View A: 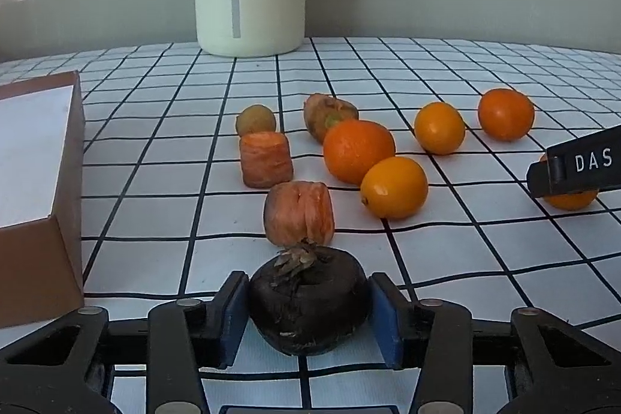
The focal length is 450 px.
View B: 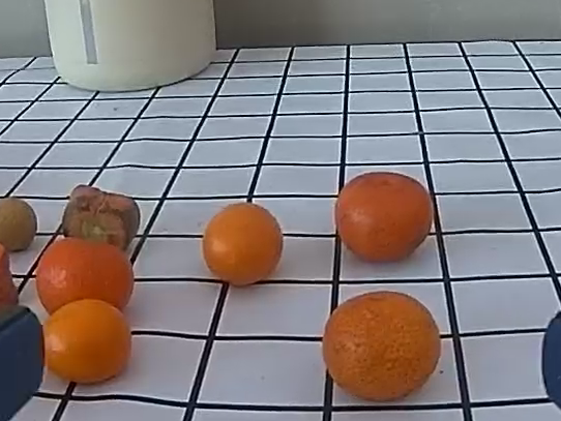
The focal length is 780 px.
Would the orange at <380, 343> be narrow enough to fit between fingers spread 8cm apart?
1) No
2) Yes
2
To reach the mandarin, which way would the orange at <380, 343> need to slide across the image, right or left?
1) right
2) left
2
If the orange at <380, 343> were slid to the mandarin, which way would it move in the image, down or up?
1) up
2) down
1
